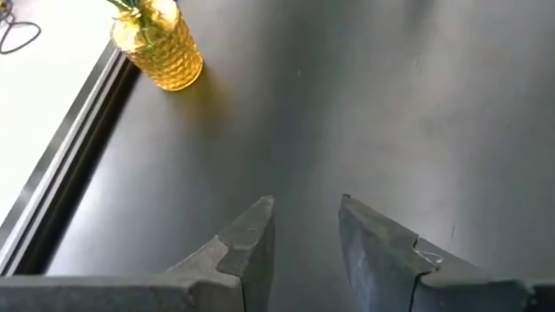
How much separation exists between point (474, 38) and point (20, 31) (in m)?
2.460

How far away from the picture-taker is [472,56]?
30.5 cm

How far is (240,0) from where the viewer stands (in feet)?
1.329

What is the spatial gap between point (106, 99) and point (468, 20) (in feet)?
1.319

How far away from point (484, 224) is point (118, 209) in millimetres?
327

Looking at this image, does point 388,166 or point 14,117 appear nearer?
point 388,166

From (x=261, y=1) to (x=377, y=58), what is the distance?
169mm

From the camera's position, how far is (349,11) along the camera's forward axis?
14.20 inches

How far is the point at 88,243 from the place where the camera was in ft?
1.011

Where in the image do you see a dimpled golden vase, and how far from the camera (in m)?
(159, 43), 0.308 m

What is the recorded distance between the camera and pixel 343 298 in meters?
0.244

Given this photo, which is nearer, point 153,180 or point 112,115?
point 153,180

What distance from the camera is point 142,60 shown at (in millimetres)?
319

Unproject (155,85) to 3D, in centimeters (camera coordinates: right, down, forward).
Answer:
(-14.4, -8.4, 37.6)

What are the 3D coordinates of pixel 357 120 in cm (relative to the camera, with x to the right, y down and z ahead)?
(7.6, -3.4, 30.2)

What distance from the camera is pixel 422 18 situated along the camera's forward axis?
0.336 metres

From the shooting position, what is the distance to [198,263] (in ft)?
0.203

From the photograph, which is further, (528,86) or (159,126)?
(159,126)
